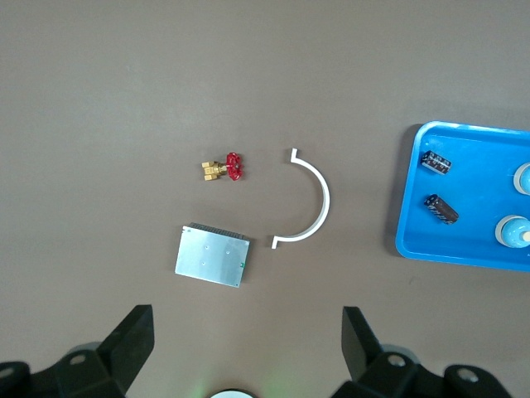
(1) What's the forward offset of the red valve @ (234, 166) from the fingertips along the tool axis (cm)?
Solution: About 43.0 centimeters.
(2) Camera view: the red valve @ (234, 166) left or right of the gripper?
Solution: Left.
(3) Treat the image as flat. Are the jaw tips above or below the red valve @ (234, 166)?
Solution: Below.
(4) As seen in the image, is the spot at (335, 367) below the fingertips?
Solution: Yes.
